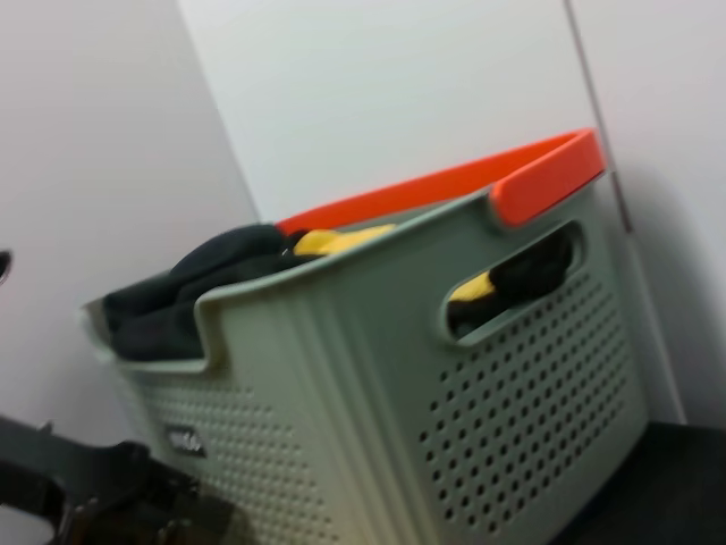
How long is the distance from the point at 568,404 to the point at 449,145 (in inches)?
9.49

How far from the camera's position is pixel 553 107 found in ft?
1.529

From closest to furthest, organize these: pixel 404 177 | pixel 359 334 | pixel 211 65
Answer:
pixel 359 334, pixel 404 177, pixel 211 65

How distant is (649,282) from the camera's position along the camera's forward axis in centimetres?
46.0

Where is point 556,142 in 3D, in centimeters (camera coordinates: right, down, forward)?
(11.6, -8.2, 43.0)

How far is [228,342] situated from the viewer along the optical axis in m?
0.332

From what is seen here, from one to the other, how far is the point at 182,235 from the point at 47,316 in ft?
0.501

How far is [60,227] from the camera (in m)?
0.653

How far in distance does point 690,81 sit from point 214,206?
0.495 meters

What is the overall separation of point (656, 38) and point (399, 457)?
28.6 centimetres

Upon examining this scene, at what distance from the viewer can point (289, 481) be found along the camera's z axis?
0.356 meters

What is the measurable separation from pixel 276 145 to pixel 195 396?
0.371 m

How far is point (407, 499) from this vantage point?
314mm

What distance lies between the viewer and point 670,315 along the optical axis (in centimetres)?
45.7

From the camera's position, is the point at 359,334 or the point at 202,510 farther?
the point at 202,510

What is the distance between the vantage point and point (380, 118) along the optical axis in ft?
1.928

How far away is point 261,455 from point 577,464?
0.566 feet

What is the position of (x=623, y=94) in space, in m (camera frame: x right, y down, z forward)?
(0.157, -0.112, 0.431)

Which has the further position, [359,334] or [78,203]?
[78,203]

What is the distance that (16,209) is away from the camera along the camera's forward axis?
63.4 centimetres

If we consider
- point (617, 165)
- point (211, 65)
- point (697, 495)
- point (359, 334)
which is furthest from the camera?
point (211, 65)

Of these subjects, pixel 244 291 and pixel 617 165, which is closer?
pixel 244 291

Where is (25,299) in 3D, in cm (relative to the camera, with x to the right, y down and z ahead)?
(-31.2, 2.2, 62.8)
